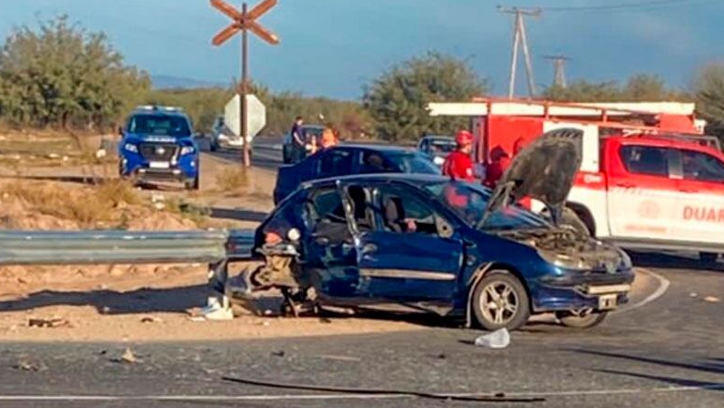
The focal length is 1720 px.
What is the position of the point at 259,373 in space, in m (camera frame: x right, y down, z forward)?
(-0.82, 1.35, 13.76)

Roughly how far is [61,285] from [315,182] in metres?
7.00

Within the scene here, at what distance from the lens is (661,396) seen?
505 inches

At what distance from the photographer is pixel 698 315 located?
766 inches

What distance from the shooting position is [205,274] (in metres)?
23.6

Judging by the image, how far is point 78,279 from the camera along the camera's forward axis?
24.8 meters

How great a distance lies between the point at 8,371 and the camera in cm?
1368

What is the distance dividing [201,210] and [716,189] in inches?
437

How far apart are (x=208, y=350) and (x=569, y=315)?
4.10 metres

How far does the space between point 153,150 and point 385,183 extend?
24632 mm

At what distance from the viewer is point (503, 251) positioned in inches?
675

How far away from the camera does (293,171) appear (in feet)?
95.1

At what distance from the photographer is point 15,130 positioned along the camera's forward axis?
7661cm

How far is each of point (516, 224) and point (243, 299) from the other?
9.93 feet

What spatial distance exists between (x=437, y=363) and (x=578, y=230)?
443 centimetres

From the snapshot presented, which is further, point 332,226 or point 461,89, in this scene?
point 461,89

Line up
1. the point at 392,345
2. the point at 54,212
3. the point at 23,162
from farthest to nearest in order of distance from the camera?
the point at 23,162, the point at 54,212, the point at 392,345

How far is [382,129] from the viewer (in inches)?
3137

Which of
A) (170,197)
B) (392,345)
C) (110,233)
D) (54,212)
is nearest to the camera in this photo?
(392,345)

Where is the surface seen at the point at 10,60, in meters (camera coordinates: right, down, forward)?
(-13.67, -5.57, 67.05)

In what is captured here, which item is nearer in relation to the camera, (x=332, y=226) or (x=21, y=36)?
(x=332, y=226)

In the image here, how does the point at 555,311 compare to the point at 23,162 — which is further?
the point at 23,162

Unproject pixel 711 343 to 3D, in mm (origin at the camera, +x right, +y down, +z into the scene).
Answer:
(3358, 1340, 16565)
